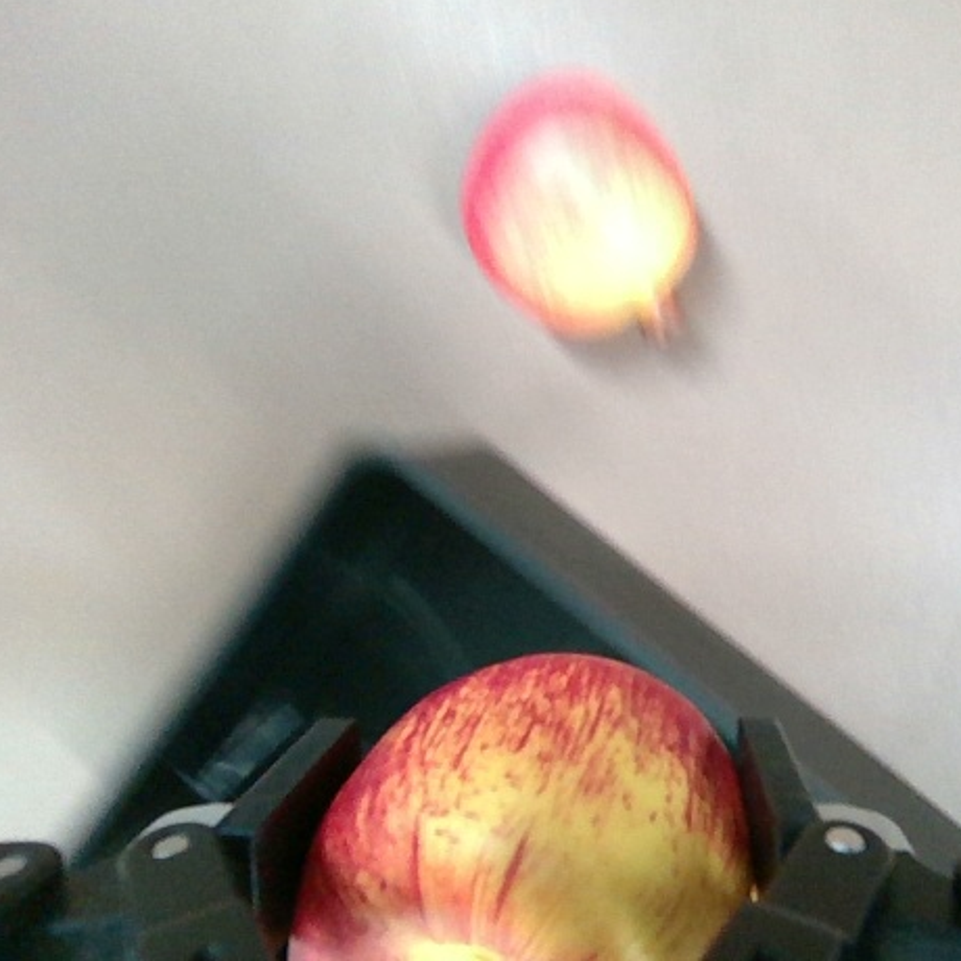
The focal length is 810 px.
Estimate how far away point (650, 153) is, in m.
0.243
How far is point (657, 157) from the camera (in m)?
0.245
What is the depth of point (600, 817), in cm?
11.1
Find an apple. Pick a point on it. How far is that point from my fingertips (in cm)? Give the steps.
Where the fingertips would meet: pixel (545, 774), depth ~ 16.4 cm
Apple: pixel (544, 813), depth ~ 11.0 cm
Ahead = object depth - fingertip depth = 11.0 - 16.4 = -5.4 cm
Right of the fingertips ~ 0.3 cm
Down from the fingertips ~ -1.5 cm
Total distance = sqrt(ahead**2 + right**2 + down**2) = sqrt((-5.4)**2 + 0.3**2 + (-1.5)**2) = 5.6 cm
